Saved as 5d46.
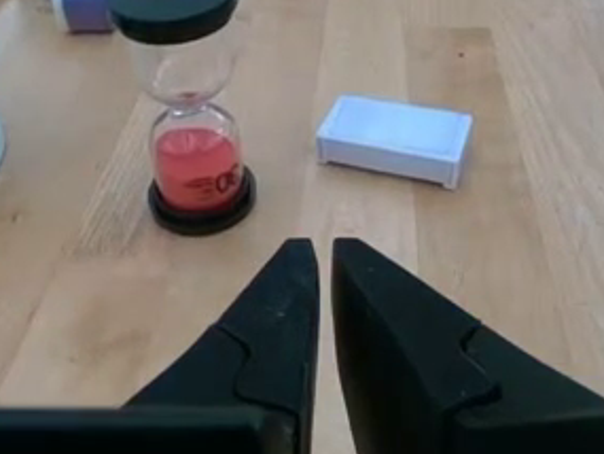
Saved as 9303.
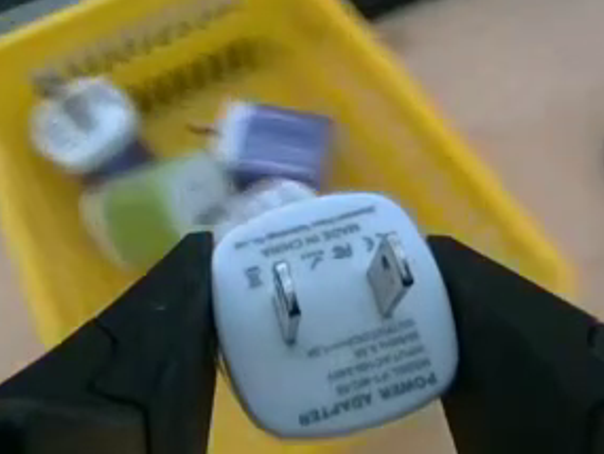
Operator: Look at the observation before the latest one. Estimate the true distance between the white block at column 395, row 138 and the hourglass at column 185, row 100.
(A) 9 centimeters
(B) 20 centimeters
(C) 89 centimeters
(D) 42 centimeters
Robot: A
